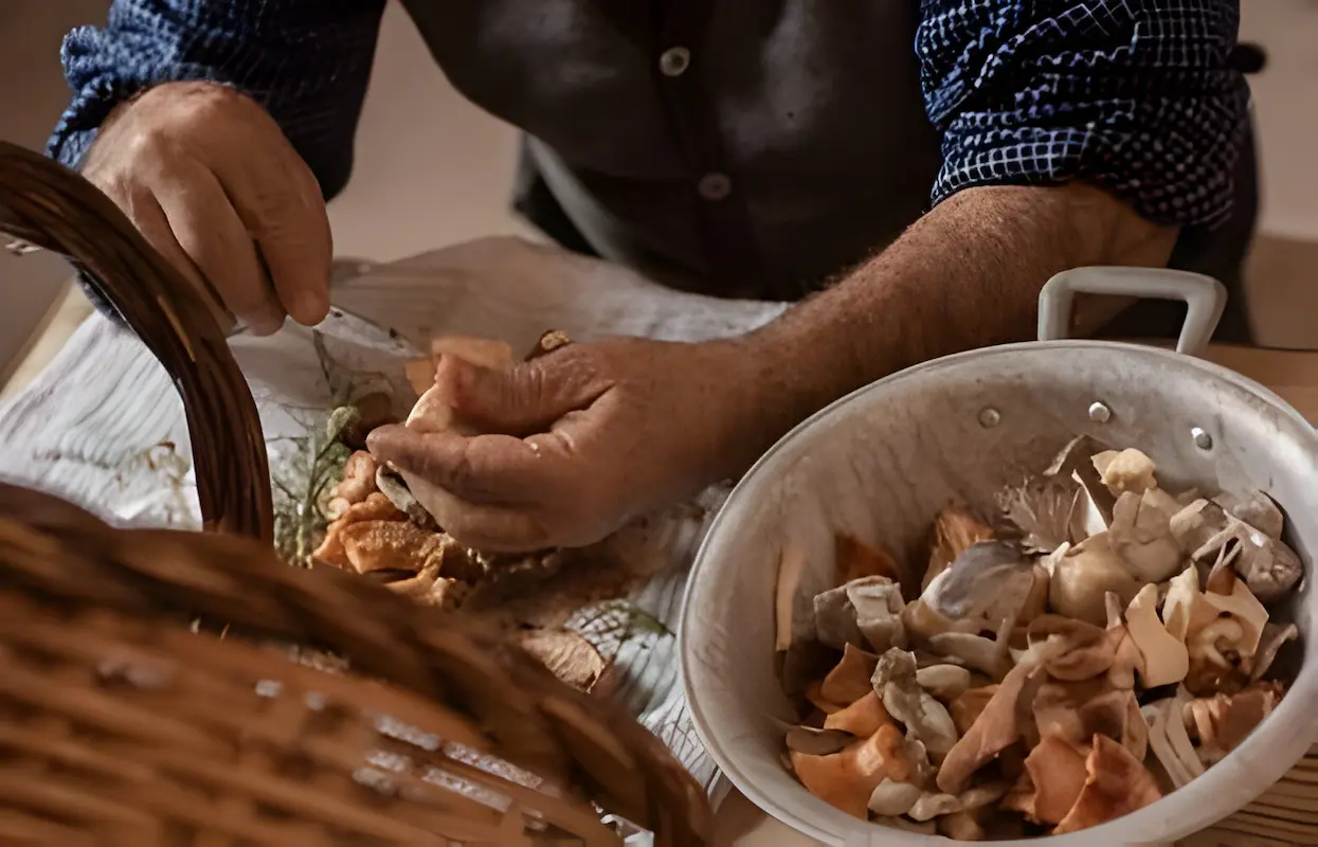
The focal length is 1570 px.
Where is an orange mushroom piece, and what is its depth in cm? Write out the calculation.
Location: (855, 770)
Edges: (806, 787), (905, 753)
Size in the image = sqrt((905 - 806)^2 + (787 - 753)^2) = 105 px
Physical size ≈ 3.9 cm
Distance from the camera = focal length * physical size / size in the image = 1570 * 3.9 / 105 = 58.3 cm
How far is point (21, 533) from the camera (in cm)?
31.5
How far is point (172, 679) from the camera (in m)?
0.316
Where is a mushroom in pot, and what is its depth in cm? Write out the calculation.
Location: (984, 586)
Edges: (926, 605), (1033, 566)
Size in the image = sqrt((1033 - 926)^2 + (605 - 566)^2) = 114 px
Physical size ≈ 4.4 cm
Distance from the camera = focal length * physical size / size in the image = 1570 * 4.4 / 114 = 60.6 cm
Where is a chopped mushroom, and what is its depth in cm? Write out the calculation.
Location: (986, 733)
Edges: (946, 792), (1040, 658)
Size in the image = sqrt((1040 - 946)^2 + (792 - 658)^2) = 164 px
Physical size ≈ 6.0 cm
Distance from the camera = focal length * physical size / size in the image = 1570 * 6.0 / 164 = 57.4 cm
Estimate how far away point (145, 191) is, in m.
0.791
